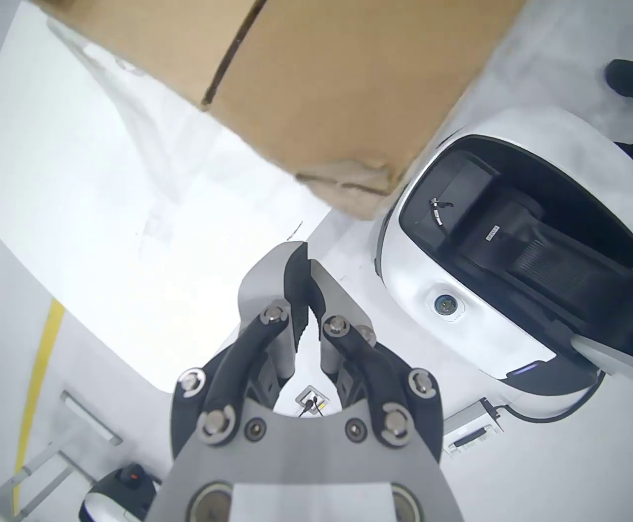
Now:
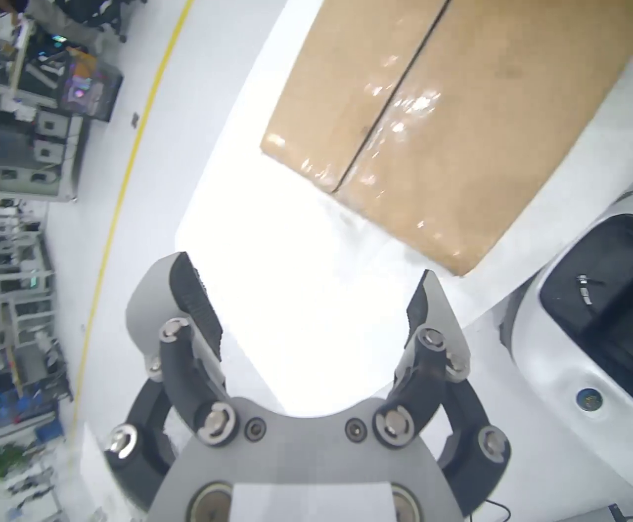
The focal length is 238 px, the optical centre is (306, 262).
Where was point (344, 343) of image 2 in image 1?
[192, 278]
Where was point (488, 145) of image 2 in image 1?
out of view
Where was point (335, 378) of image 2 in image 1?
[189, 322]
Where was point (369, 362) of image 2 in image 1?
[223, 293]
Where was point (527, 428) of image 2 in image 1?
[404, 345]
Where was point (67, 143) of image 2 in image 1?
out of view
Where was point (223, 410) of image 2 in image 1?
on the gripper
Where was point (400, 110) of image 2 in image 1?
out of view
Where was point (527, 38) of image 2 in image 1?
out of view
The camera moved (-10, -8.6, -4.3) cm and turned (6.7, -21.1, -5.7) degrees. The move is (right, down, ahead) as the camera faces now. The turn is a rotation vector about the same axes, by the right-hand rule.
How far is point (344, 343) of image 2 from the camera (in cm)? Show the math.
In image 1: (192, 278)
Lens distortion: small
Corrected for the turn = (192, 278) rotated by (-6.7, 21.1, 5.7) degrees = (284, 297)
Shift in x = 284 − 344 = -60 px
Pixels from centre = 284 − 306 = -22 px
Depth = (focal length × move right − pixels from centre × move ahead) ÷ shift = (238 × (-10) − (-22) × (-4.3)) ÷ (-60) = (-2380 − 94.6) ÷ (-60) = -2474.6 ÷ (-60) = 41.2 cm
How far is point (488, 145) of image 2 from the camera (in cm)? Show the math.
In image 1: out of view, so can't triangulate
Depth by eye ≈ 15.4 cm
